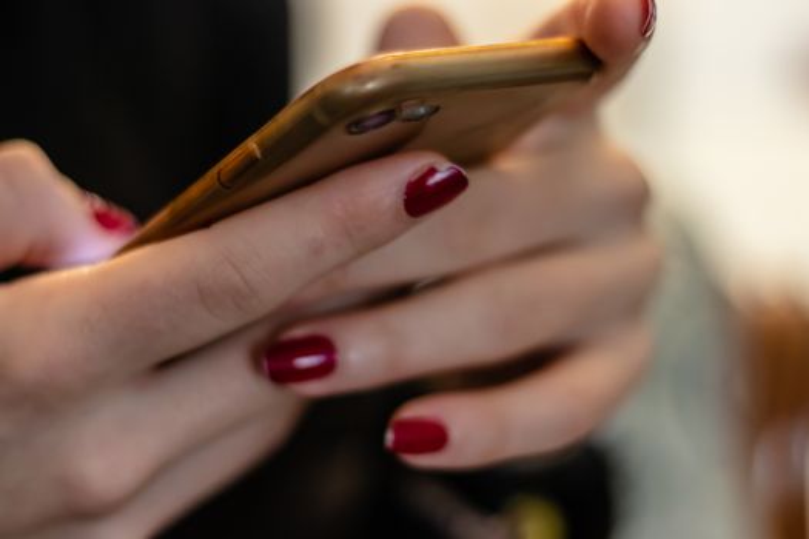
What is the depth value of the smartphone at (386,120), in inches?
10.2 inches
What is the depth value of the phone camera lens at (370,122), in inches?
10.1 inches
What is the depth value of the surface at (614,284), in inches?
14.4 inches
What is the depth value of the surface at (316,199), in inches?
11.1 inches
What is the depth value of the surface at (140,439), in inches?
12.4 inches
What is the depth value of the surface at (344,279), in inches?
12.9 inches
